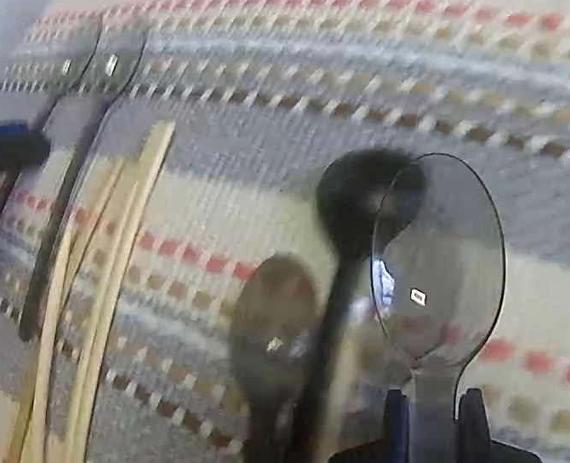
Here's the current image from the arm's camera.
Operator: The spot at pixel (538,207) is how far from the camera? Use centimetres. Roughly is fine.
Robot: around 15 centimetres
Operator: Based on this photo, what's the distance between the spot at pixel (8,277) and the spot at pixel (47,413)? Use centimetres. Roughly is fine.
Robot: around 8 centimetres
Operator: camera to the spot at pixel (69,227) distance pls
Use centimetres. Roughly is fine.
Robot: around 24 centimetres
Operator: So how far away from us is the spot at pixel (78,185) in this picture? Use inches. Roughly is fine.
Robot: around 10 inches
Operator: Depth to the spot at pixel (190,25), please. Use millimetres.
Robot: around 260 millimetres
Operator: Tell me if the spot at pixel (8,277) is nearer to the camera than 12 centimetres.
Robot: no
